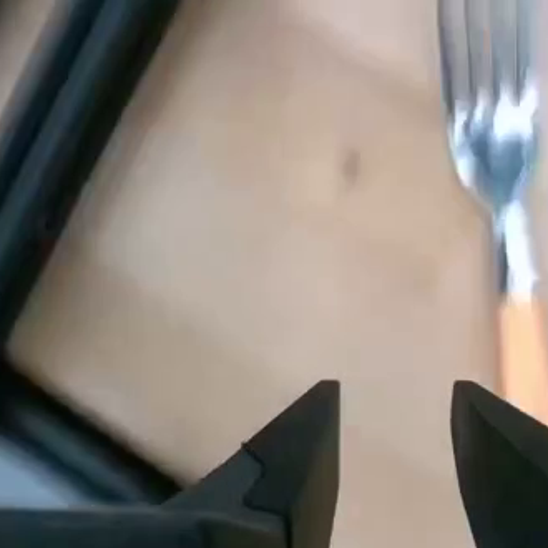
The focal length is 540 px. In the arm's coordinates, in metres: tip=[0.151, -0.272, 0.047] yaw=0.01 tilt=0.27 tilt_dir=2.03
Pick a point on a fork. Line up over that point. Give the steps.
Fork: pixel (503, 216)
Spot straight below the gripper: (394, 343)
Offset right in the image: about 0.032 m
Offset up in the image: about 0.039 m
Image right, in the arm's axes = (cos(yaw), sin(yaw)) = (cos(0.01), sin(0.01)) = (1.000, 0.010)
Image up, in the arm's axes = (-sin(yaw), cos(yaw)) = (-0.010, 1.000)
Move = offset right * image right + offset up * image up = 0.032 * (1.000, 0.010) + 0.039 * (-0.010, 1.000) = (0.032, 0.039) m
New position = tip + move = (0.151, -0.272) + (0.032, 0.039) = (0.183, -0.233) m
Length of the move = sqrt(0.032^2 + 0.039^2) = 0.050 m
Lined up before moving (within 0.02 m)? 0.050 >= 0.02, so no
